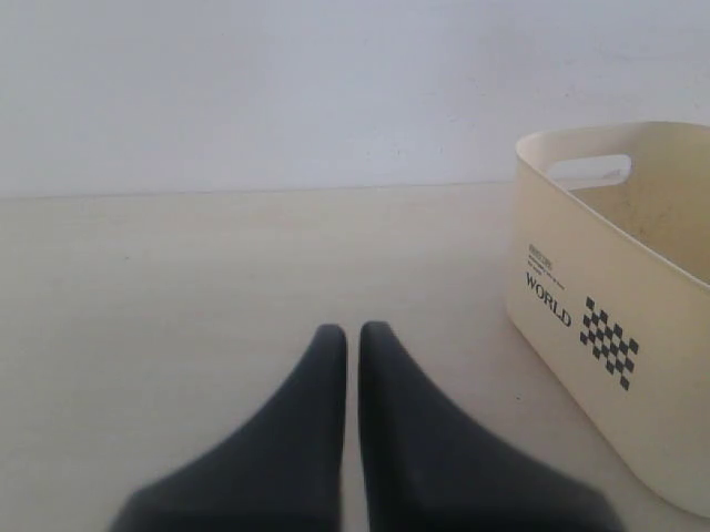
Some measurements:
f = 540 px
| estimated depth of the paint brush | Paint brush not visible. |
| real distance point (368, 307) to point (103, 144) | 16 inches. |
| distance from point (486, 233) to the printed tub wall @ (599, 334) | 11 inches. |
